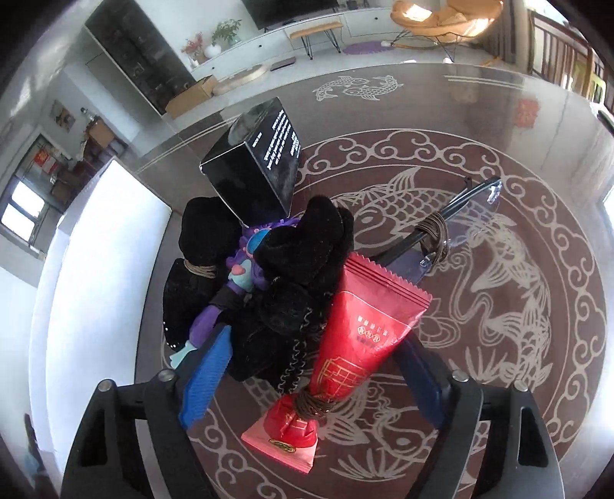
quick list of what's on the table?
red packet, black box, black fabric bundles, purple and blue toy-like item, tied dark-framed clear item, white box

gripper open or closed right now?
The gripper is open, with its two fingers spread apart.

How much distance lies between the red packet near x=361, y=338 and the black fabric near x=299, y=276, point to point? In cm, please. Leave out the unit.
3.8

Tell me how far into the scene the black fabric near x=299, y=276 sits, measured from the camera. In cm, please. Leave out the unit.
10.4

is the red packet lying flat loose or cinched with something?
It's cinched near its lower end with a dark tie.

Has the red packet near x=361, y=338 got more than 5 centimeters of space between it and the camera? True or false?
true

